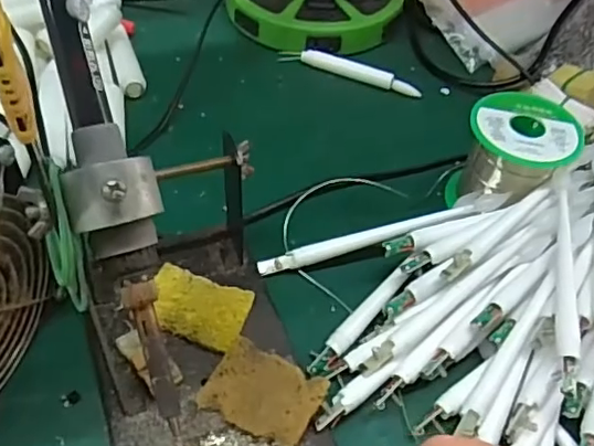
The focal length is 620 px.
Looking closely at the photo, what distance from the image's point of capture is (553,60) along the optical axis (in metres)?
0.498

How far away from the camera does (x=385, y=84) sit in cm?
49.3

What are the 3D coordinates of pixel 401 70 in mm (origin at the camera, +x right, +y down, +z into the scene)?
(86, -126, 511)

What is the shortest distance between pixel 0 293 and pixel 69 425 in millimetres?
75

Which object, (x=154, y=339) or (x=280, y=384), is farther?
(x=280, y=384)

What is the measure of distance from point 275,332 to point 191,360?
0.158 feet

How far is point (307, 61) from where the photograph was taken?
20.03 inches

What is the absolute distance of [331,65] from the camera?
506mm

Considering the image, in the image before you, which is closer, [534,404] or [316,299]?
[534,404]

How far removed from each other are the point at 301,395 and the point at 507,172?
7.86 inches

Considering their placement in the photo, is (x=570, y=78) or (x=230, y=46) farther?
(x=230, y=46)

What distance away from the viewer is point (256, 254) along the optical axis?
37.7 centimetres

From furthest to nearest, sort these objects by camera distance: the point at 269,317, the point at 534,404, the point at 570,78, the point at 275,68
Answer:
the point at 275,68 → the point at 570,78 → the point at 269,317 → the point at 534,404

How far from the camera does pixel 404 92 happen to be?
1.608 ft

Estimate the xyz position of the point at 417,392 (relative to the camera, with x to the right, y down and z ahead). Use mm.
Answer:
(64, 89, 326)

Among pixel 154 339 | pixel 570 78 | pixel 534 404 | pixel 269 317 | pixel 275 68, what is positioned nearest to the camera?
pixel 154 339

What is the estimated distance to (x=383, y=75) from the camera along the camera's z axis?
0.495 m

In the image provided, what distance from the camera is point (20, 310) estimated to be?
31.4 cm

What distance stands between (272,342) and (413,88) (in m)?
0.250

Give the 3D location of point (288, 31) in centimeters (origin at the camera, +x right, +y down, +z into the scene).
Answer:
(-0.7, -15.7, 50.8)

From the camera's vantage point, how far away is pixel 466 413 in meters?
0.308

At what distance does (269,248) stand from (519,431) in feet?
0.562

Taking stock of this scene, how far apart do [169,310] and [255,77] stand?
235 mm
